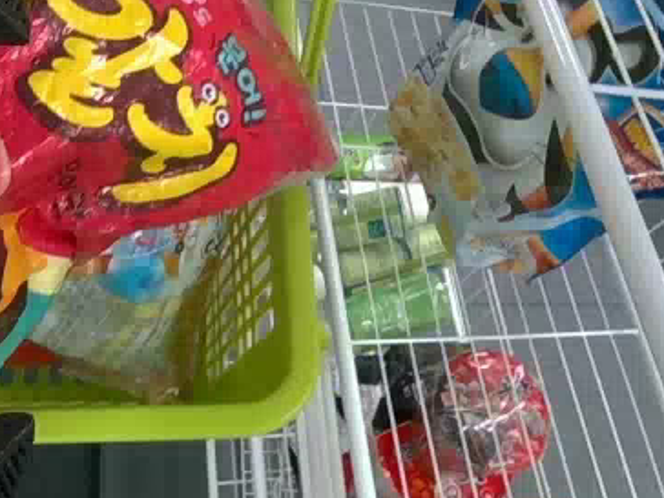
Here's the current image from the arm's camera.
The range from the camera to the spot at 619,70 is 43.0 cm.
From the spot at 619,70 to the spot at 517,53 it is 7.8 cm.
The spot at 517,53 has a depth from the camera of 48.7 cm.
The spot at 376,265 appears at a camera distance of 81.3 cm.
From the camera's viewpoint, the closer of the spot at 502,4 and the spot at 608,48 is the spot at 608,48.
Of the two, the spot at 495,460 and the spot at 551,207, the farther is the spot at 495,460.
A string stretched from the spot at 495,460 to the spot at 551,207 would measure 21.7 cm.
